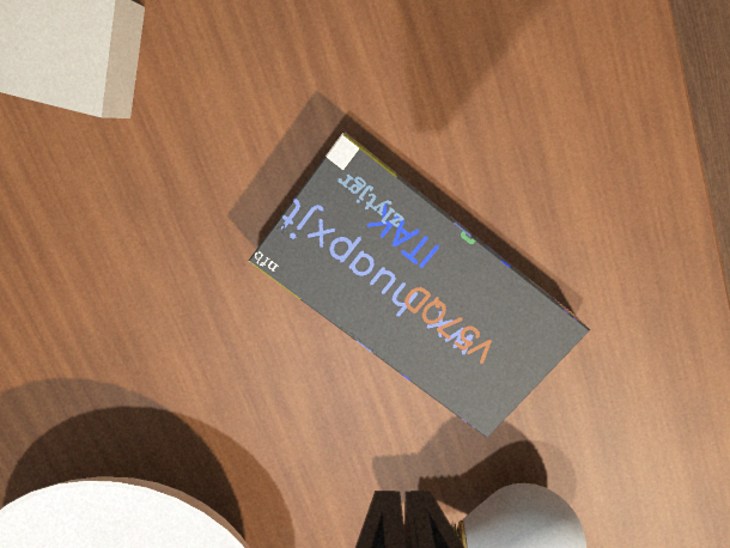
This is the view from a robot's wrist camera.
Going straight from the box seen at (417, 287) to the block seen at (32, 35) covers 20.8 centimeters.
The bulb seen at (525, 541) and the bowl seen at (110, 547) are 24.9 centimeters apart.
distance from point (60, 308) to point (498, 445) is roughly 25.9 centimeters
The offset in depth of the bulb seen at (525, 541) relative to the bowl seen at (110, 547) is -6.7 centimeters.
